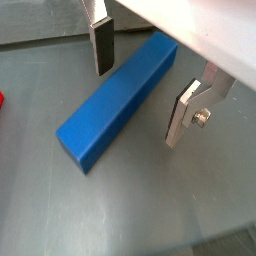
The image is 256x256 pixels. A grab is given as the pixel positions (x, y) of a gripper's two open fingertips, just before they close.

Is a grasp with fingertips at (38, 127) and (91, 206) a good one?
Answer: No

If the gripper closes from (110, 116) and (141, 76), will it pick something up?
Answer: No

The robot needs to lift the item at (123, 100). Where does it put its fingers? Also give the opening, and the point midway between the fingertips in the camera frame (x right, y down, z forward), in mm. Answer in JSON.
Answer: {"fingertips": [[107, 74], [155, 112]], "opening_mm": 67, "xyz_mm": [5, -30, 169]}

